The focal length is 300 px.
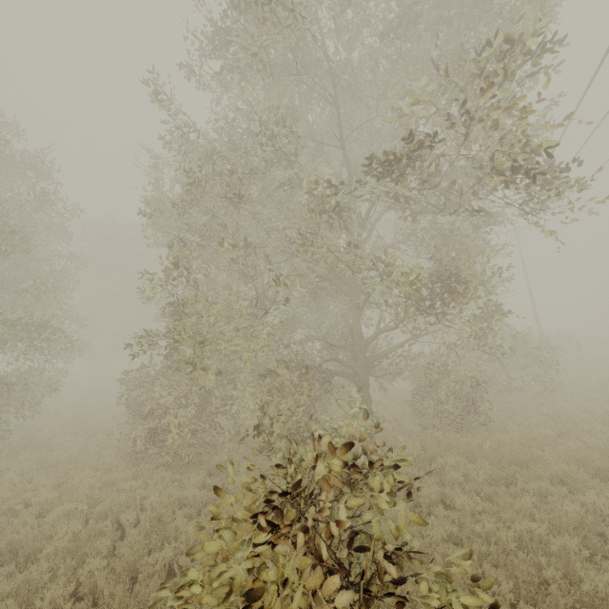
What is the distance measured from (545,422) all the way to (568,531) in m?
6.18

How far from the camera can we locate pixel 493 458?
900 cm

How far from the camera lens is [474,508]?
22.5 ft

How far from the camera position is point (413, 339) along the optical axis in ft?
35.4

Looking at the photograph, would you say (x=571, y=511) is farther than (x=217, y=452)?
No

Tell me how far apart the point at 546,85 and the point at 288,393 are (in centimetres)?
882

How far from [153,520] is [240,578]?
23.5ft

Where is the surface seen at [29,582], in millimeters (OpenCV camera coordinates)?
(-4990, 5059, 5535)

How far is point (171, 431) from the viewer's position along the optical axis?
9961 millimetres

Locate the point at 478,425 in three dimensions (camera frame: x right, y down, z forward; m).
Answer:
(6.63, 4.63, 11.62)

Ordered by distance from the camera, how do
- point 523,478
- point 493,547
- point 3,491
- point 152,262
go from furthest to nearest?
1. point 152,262
2. point 3,491
3. point 523,478
4. point 493,547

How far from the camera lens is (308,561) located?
221cm

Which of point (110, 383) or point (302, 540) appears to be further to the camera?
point (110, 383)

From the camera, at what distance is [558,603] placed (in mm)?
4605

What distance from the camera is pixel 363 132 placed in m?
10.4

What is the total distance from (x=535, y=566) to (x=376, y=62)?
12.3 meters

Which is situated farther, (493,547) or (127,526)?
(127,526)

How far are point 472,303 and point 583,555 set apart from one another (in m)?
4.85

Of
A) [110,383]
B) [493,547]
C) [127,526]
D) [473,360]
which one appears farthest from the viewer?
[110,383]

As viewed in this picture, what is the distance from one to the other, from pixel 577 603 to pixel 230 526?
19.6ft

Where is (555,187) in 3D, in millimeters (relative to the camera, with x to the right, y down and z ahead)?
(4365, -2029, 5301)

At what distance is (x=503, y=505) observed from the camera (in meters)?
6.71

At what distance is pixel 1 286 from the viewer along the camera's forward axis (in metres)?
12.7
